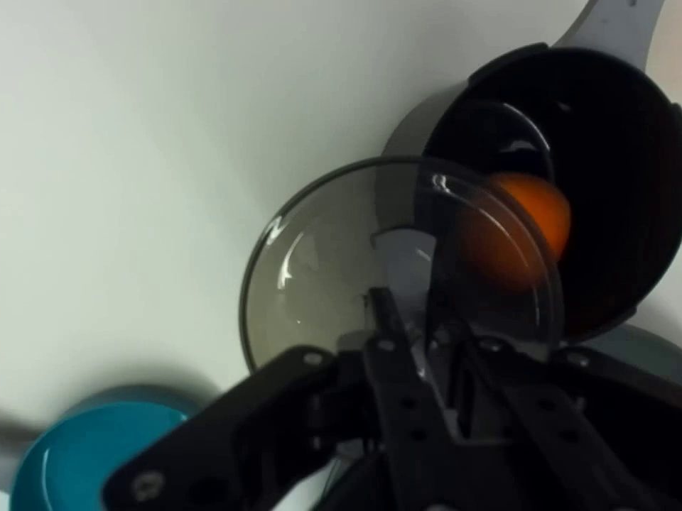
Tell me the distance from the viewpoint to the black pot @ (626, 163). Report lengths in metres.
The depth is 0.231 metres.
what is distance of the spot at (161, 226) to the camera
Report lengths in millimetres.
Depth: 258 millimetres.
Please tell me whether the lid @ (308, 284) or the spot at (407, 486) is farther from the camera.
That's the lid @ (308, 284).
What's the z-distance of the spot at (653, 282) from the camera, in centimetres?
Somewhere near 21.9 centimetres.
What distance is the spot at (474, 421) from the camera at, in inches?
Close to 4.8 inches.
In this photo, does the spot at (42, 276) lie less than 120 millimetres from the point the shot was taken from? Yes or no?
no
